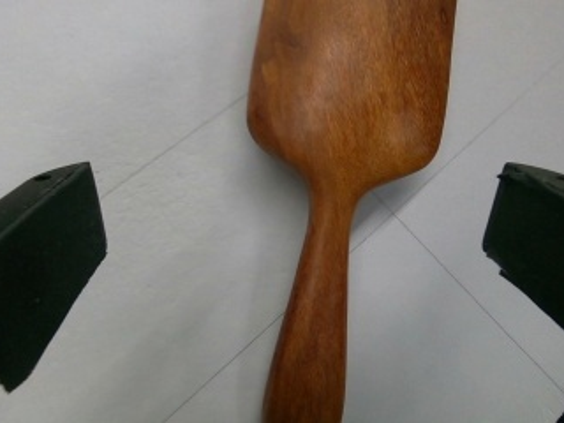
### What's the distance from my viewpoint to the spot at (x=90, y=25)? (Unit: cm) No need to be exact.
20

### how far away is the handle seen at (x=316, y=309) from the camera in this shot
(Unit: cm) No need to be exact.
14

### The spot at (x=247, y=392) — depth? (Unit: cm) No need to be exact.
16

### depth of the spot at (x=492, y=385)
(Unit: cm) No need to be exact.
16

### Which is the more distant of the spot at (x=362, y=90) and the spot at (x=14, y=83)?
spot at (x=14, y=83)

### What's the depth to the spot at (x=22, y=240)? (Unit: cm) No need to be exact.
6

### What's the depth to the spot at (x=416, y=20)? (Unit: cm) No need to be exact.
16

